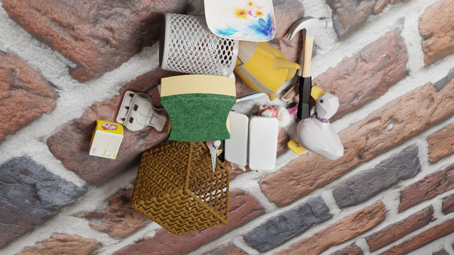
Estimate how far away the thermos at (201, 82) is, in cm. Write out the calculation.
Edge pixels: (160, 85), (235, 84)
Real span across the view: about 22.7 cm
Apparent span = sqrt((235 - 160)^2 + (85 - 84)^2) = 75 px
Focal length: about 330 px
Distance from the camera = focal length * real span / apparent span = 330 * 22.7 / 75 = 99.9 cm
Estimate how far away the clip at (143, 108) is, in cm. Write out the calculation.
Edge pixels: (116, 117), (166, 117)
Real span across the view: about 15.6 cm
Apparent span = 166 - 116 = 50 px
Distance from the camera = focal length * real span / apparent span = 330 * 15.6 / 50 = 103.0 cm
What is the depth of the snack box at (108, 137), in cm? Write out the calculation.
Edge pixels: (110, 122), (103, 157)
Real span across the view: about 11.6 cm
Apparent span = sqrt((110 - 103)^2 + (157 - 122)^2) = 36 px
Distance from the camera = focal length * real span / apparent span = 330 * 11.6 / 36 = 106.3 cm
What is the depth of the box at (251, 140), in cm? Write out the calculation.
Edge pixels: (252, 116), (252, 170)
Real span across the view: about 17.9 cm
Apparent span = 170 - 116 = 54 px
Distance from the camera = focal length * real span / apparent span = 330 * 17.9 / 54 = 109.4 cm
